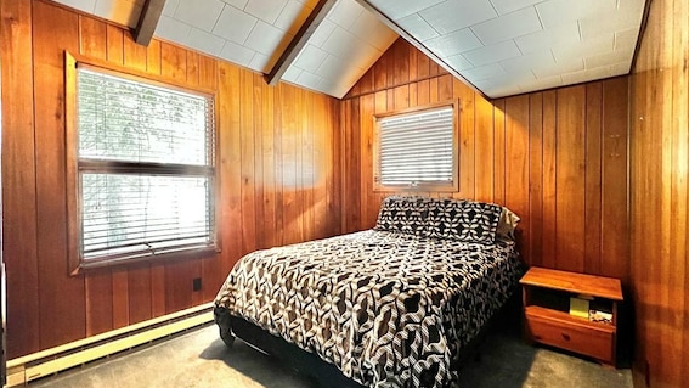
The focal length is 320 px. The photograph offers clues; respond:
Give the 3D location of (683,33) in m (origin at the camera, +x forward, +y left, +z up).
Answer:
(0.88, -0.93, 0.44)

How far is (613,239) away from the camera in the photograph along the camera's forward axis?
7.90 ft

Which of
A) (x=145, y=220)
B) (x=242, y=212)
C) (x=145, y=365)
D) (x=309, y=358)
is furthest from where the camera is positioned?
(x=242, y=212)

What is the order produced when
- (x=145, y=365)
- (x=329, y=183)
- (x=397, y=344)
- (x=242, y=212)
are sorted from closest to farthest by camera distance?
(x=397, y=344), (x=145, y=365), (x=242, y=212), (x=329, y=183)

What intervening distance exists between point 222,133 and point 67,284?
5.15 feet

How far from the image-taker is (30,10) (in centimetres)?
202

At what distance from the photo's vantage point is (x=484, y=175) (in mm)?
3027

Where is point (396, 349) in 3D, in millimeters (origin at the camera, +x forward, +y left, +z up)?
(1386, -227, -676)

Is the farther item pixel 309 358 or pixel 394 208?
pixel 394 208

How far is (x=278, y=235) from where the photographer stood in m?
3.44

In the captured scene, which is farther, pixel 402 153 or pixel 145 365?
pixel 402 153

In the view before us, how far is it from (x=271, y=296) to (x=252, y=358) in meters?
0.55

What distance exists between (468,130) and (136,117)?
2.85 m

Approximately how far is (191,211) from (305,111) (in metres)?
1.68

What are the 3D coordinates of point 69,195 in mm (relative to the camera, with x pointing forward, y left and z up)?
(2150, 1814, -9)

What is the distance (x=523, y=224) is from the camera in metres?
2.81

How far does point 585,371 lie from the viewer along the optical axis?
1.94 meters

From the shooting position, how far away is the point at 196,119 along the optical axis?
2.80 m

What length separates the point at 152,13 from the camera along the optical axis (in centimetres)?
229

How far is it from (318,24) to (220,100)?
3.69 feet

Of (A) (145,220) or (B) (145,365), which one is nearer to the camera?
(B) (145,365)

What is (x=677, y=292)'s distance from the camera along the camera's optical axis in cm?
94

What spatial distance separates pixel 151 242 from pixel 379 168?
7.81 feet
